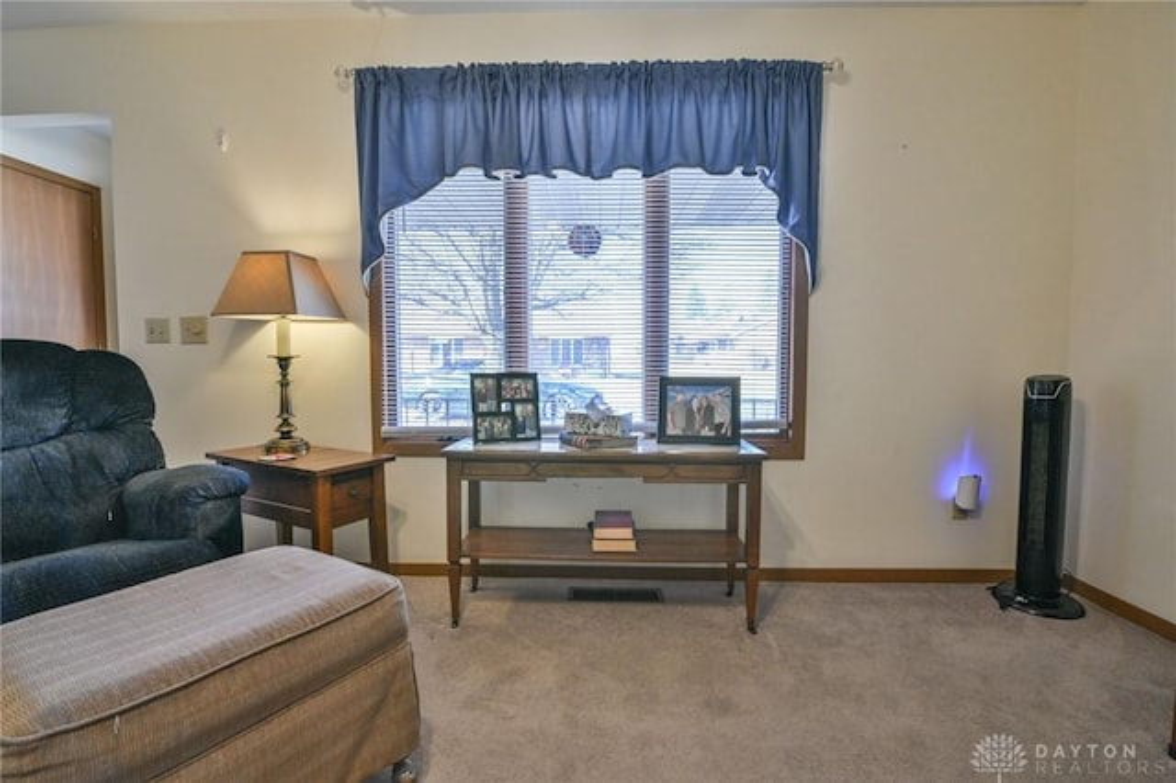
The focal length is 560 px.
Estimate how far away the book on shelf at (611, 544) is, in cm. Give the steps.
Opposite edges: (591, 545), (637, 545)
Actual size: about 17.8 cm
Size in pixels = 637 - 591 = 46 px
Distance from the camera = focal length * actual size / size in pixels = 560 * 17.8 / 46 = 216.7 cm
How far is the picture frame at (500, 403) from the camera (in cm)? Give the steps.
Opposite edges: (505, 371), (505, 442)
Actual size: about 29.4 cm
Size in pixels = 442 - 371 = 71 px
Distance from the camera = focal length * actual size / size in pixels = 560 * 29.4 / 71 = 231.9 cm
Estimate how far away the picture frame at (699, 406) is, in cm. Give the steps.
Opposite edges: (658, 410), (740, 410)
Actual size: about 33.4 cm
Size in pixels = 740 - 658 = 82 px
Distance from the camera = focal length * actual size / size in pixels = 560 * 33.4 / 82 = 228.1 cm
